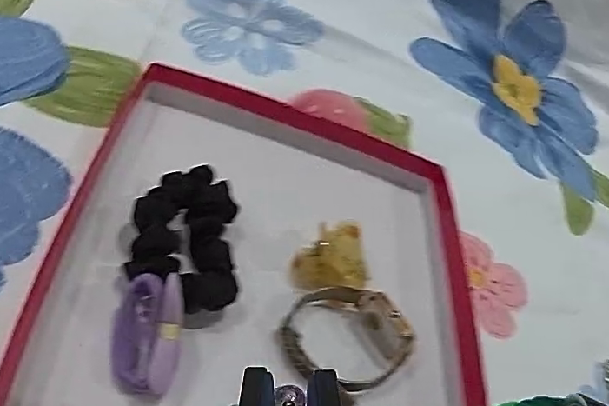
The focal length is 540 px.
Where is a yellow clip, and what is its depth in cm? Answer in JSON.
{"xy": [330, 257], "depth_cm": 27.4}
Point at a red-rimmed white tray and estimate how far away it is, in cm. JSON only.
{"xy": [447, 237], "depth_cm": 32.6}
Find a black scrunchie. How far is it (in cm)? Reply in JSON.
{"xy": [198, 234], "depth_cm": 25.9}
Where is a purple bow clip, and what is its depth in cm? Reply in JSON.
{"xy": [147, 333], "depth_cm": 21.5}
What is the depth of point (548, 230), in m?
0.416
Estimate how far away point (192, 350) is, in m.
0.234
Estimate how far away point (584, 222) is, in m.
0.455
